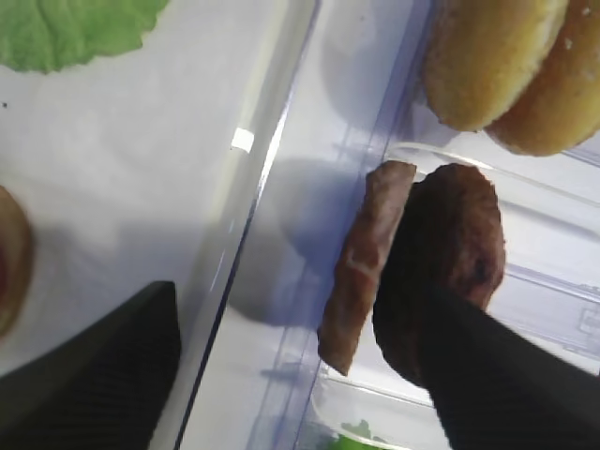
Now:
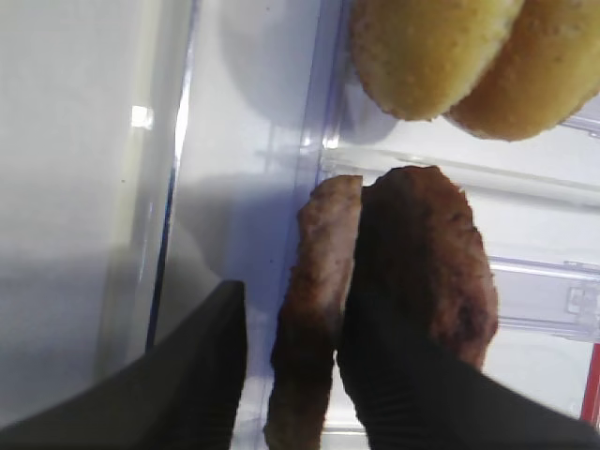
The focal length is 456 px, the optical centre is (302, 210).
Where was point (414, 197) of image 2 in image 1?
[454, 183]
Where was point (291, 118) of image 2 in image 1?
[364, 122]
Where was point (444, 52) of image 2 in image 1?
[491, 76]
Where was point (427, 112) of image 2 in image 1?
[474, 123]
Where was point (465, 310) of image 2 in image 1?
[480, 262]
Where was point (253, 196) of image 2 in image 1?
[325, 179]
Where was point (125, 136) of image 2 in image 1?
[238, 117]
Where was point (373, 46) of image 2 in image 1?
[439, 69]
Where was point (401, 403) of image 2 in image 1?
on the gripper
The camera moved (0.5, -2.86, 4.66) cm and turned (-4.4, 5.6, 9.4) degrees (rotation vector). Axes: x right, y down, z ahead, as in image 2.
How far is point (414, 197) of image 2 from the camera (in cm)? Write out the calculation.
Match in image 1: (454, 183)
Lens distortion: small
Corrected for the turn = (454, 183) rotated by (4.4, -5.6, -9.4) degrees = (398, 128)
Shift in y = 128 - 197 = -69 px
Pixels from centre = 128 - 210 = -82 px
Depth = (focal length * move down - pixels from centre * move ahead) / shift = (456 * (-2.86) - (-82) * 4.66) / (-69) = (-1304.16 - (-382.12)) / (-69) = -922.04 / (-69) = 13.4 cm
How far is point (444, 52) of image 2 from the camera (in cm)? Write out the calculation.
Match in image 1: (491, 76)
Lens distortion: small
Corrected for the turn = (491, 76) rotated by (4.4, -5.6, -9.4) degrees = (419, 17)
Shift in y = 17 - 52 = -35 px
Pixels from centre = 17 - 210 = -193 px
Depth = (focal length * move down - pixels from centre * move ahead) / shift = (456 * (-2.86) - (-193) * 4.66) / (-35) = (-1304.16 - (-899.38)) / (-35) = -404.78 / (-35) = 11.6 cm
